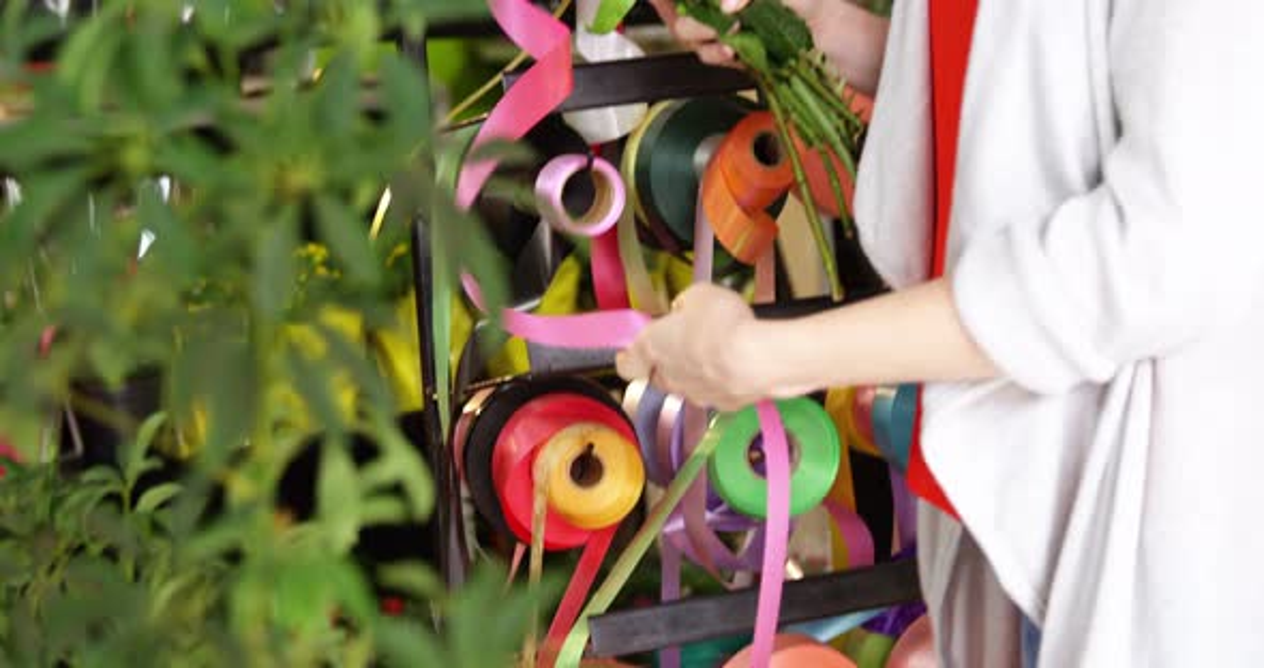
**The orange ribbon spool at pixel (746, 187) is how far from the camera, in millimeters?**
Estimated at 1427 mm.

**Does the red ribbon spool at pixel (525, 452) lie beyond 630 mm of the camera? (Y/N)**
Y

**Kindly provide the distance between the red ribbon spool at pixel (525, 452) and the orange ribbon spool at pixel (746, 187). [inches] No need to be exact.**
8 in or so.

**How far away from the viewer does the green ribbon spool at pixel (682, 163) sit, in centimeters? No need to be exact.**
145 cm or so.

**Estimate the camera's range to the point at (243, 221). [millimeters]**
872 mm or so.

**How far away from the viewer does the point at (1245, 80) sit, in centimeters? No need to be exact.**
The camera is 108 cm from the point at (1245, 80).

